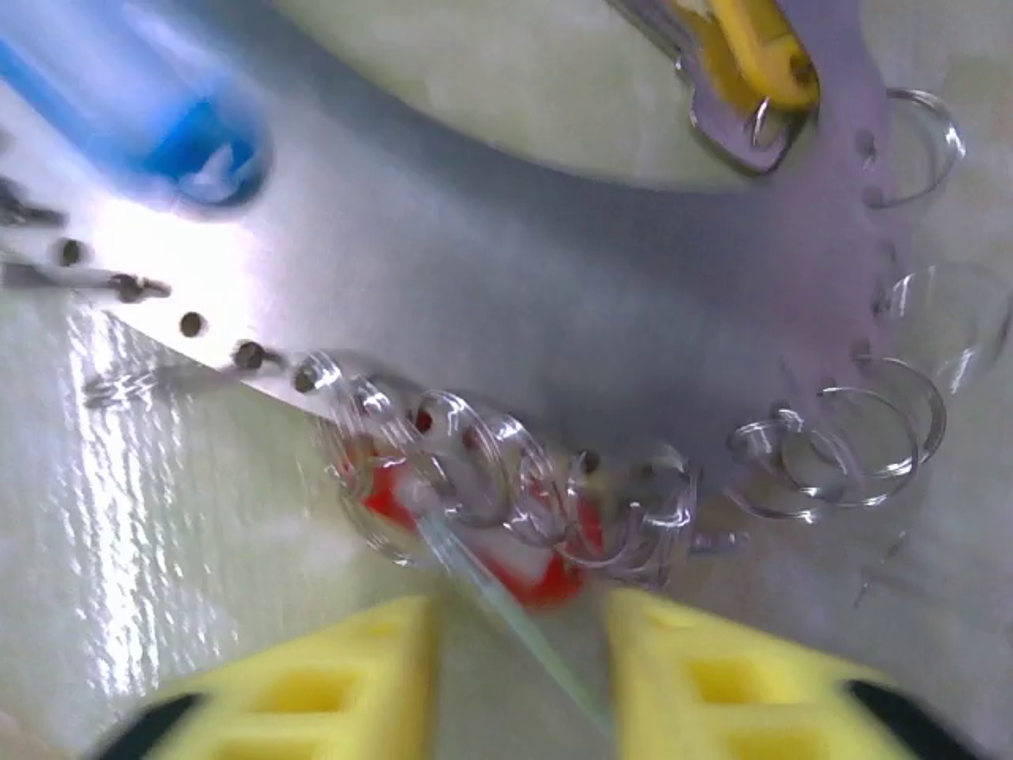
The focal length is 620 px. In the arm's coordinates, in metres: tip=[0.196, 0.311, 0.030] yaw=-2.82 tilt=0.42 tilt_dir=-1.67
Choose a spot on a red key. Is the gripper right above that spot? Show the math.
Red key: pixel (535, 573)
Going straight down, the gripper lands at: (507, 587)
Error right in the picture ≈ 0.005 m
Error up in the picture ≈ 0.003 m
Picture right, in the arm's axes = (cos(yaw), sin(yaw)) = (cos(-2.82), sin(-2.82)) = (-0.949, -0.316)
Picture up, in the arm's axes = (-sin(yaw), cos(yaw)) = (0.316, -0.949)
Move = error right × picture right + error up × picture up = 0.005 × (-0.949, -0.316) + 0.003 × (0.316, -0.949) = (-0.004, -0.004) m
Goal = tip + move = (0.196, 0.311) + (-0.004, -0.004) = (0.192, 0.307) m
Distance to move = √((-0.004)² + (-0.004)²) = 0.006 m
Lined up (within 0.02 m)? 0.006 < 0.02, so yes
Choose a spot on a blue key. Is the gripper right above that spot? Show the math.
Blue key: pixel (182, 135)
Going straight down, the gripper lands at: (507, 587)
Error right in the picture ≈ -0.046 m
Error up in the picture ≈ 0.072 m
Picture right, in the arm's axes = (cos(yaw), sin(yaw)) = (cos(-2.82), sin(-2.82)) = (-0.949, -0.316)
Picture up, in the arm's axes = (-sin(yaw), cos(yaw)) = (0.316, -0.949)
Move = error right × picture right + error up × picture up = -0.046 × (-0.949, -0.316) + 0.072 × (0.316, -0.949) = (0.066, -0.054) m
Goal = tip + move = (0.196, 0.311) + (0.066, -0.054) = (0.262, 0.257) m
Distance to move = √(0.066² + (-0.054)²) = 0.085 m
Lined up (within 0.02 m)? 0.085 ≥ 0.02, so no
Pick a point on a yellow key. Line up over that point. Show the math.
Yellow key: pixel (744, 40)
Going straight down, the gripper lands at: (507, 587)
Error right in the picture ≈ 0.045 m
Error up in the picture ≈ 0.095 m
Picture right, in the arm's axes = (cos(yaw), sin(yaw)) = (cos(-2.82), sin(-2.82)) = (-0.949, -0.316)
Picture up, in the arm's axes = (-sin(yaw), cos(yaw)) = (0.316, -0.949)
Move = error right × picture right + error up × picture up = 0.045 × (-0.949, -0.316) + 0.095 × (0.316, -0.949) = (-0.013, -0.104) m
Goal = tip + move = (0.196, 0.311) + (-0.013, -0.104) = (0.183, 0.207) m
Distance to move = √((-0.013)² + (-0.104)²) = 0.105 m
Lined up already (within 0.02 m)? 0.105 ≥ 0.02, so no
